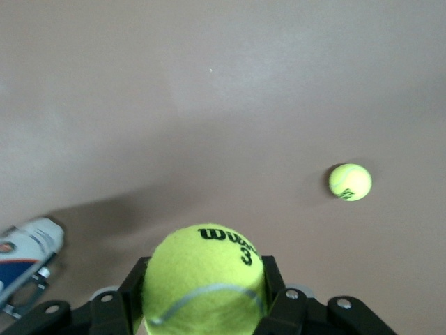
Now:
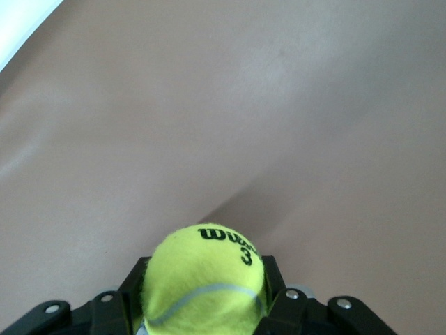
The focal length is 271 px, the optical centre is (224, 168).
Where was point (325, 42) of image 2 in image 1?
[214, 114]
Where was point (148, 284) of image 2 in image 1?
on the gripper
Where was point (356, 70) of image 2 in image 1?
[230, 146]
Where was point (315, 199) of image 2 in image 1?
[162, 229]
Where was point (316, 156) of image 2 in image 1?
[174, 197]
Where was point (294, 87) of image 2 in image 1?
[176, 139]
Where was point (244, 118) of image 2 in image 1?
[128, 147]
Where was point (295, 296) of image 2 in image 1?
on the gripper
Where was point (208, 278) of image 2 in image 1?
moved
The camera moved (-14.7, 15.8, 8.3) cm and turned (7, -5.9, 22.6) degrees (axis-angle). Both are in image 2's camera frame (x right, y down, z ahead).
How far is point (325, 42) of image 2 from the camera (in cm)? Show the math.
In image 1: (214, 114)
Lens distortion: small
With the camera's turn undone = (214, 114) rotated by (-7, 5.9, -22.6) degrees = (228, 149)
Disparity in y = 149 − 42 = 107 px
Pixels from centre = 149 − 168 = -19 px
Depth = (focal length × move down − pixels from centre × move ahead) / disparity = (271 × 15.8 − (-19) × 8.3) / 107 = (4281.8 − (-157.7)) / 107 = 4439.5 / 107 = 41.5 cm
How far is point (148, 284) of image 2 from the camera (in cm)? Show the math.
In image 1: it moves with the camera, so can't triangulate
Depth by eye ≈ 12.3 cm
